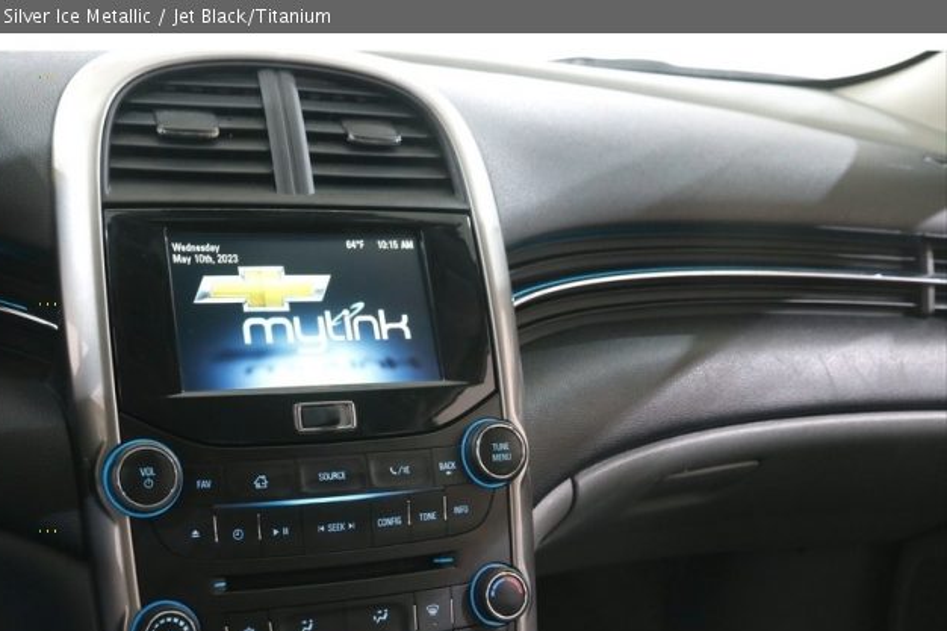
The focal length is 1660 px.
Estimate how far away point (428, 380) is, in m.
1.042
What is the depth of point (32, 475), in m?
1.012
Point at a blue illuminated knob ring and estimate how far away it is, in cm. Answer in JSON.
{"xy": [159, 475], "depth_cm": 96.5}
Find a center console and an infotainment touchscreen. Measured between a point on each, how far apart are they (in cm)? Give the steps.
Center console: at (298, 475), depth ≈ 99.8 cm
Infotainment touchscreen: at (300, 309), depth ≈ 101.9 cm
Offset in the image plane ≈ 10.2 cm
Depth offset = 101.9 - 99.8 = 2.1 cm
Distance = sqrt(offset in the image plane^2 + depth offset^2) = sqrt(10.2^2 + 2.1^2) = 10.4 cm
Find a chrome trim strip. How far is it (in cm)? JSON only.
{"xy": [102, 427], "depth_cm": 97.2}
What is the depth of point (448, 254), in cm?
106.4
